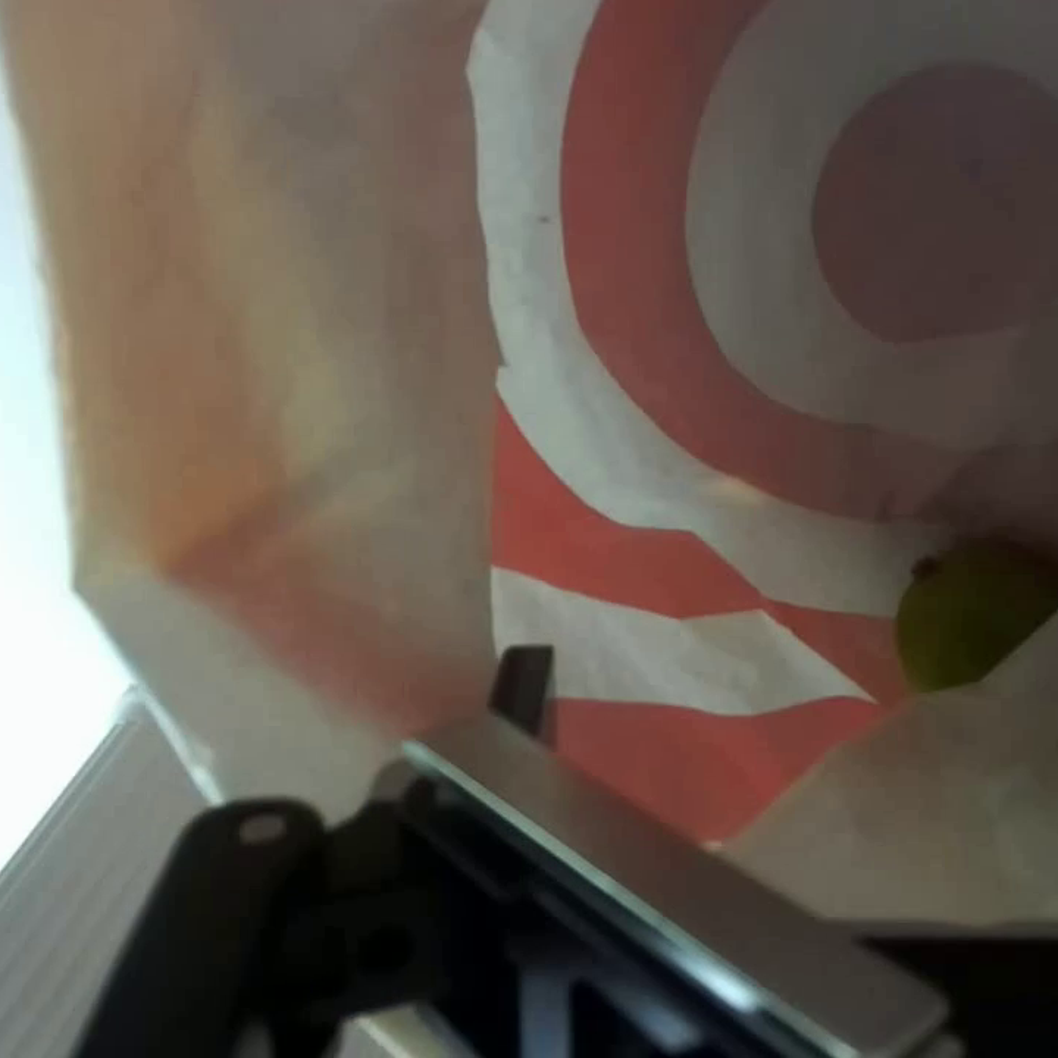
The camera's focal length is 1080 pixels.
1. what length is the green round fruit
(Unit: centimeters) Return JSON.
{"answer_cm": 4}
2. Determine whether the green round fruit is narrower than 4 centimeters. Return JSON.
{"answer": true}
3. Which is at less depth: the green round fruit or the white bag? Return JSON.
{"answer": "green round fruit"}
